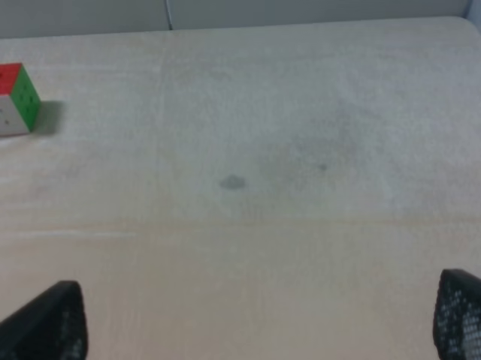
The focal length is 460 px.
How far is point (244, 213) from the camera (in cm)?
44.8
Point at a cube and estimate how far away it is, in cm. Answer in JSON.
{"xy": [16, 100], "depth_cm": 50.3}
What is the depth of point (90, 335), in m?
0.369
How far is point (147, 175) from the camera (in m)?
0.484
